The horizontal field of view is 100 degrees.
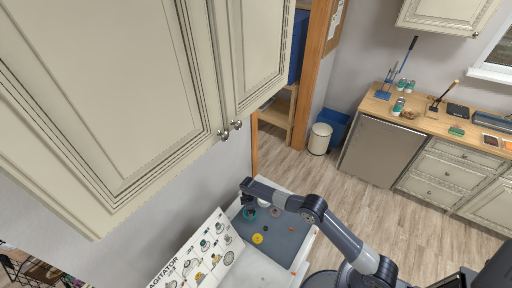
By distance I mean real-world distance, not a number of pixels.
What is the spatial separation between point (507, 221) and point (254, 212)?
2.265 meters

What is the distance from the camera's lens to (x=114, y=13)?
30.3 centimetres

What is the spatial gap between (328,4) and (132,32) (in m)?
1.841

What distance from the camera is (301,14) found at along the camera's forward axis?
6.815 feet

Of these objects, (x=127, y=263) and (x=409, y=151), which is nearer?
(x=127, y=263)

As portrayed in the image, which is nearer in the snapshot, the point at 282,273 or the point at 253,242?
the point at 282,273

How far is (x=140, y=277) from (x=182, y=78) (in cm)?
114.4

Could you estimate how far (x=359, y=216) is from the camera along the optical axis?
221.3 centimetres

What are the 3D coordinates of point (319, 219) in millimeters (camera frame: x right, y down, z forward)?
(239, 284, 818)

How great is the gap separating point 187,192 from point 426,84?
95.25 inches

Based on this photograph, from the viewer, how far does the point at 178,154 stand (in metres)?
0.525

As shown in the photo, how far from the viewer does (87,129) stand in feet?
1.100

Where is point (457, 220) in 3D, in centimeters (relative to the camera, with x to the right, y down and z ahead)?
(201.5, 76.5, 217.6)

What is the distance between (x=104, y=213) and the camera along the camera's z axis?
415mm

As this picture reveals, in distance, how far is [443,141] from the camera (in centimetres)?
180.2

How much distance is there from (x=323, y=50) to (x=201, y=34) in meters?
1.893

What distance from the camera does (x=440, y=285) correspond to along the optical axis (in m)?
0.771

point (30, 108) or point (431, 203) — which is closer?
point (30, 108)

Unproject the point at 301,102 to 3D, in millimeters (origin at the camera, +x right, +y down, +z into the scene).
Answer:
(501, -457, 2398)

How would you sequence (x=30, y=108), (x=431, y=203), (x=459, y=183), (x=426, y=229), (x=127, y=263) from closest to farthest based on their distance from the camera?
(x=30, y=108)
(x=127, y=263)
(x=459, y=183)
(x=426, y=229)
(x=431, y=203)

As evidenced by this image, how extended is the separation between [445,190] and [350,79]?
145.1 cm

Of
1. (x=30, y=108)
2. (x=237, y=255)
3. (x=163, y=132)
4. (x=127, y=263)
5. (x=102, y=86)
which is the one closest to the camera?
(x=30, y=108)

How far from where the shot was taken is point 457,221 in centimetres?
216.9
